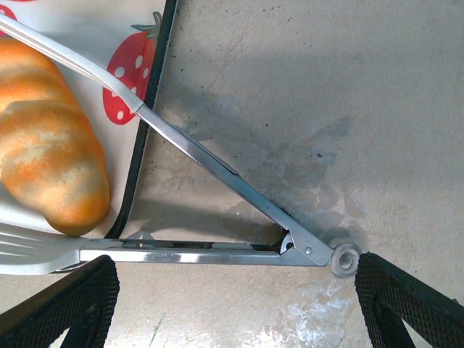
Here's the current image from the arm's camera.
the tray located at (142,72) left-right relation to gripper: left
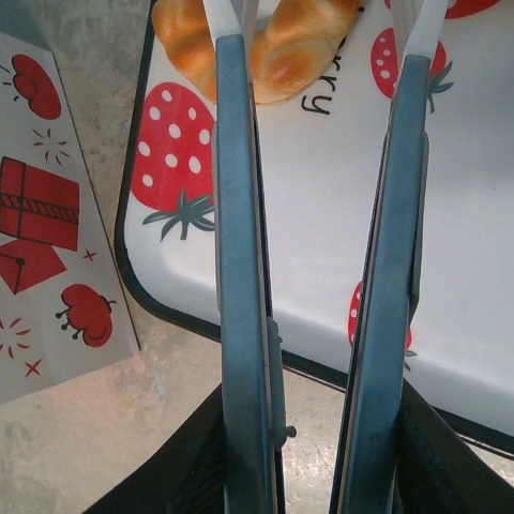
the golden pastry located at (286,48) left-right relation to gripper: left
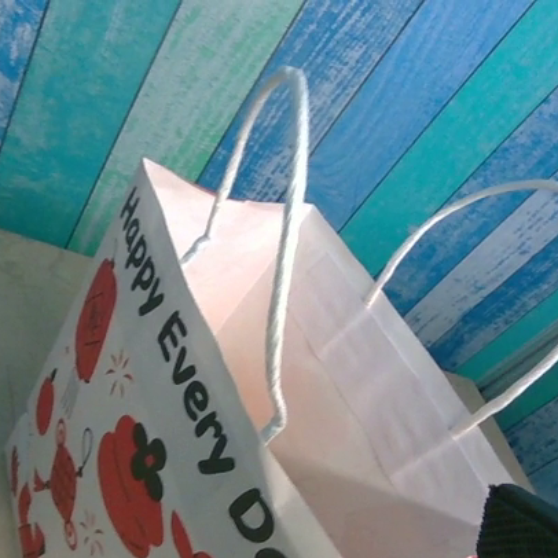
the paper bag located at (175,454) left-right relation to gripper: left
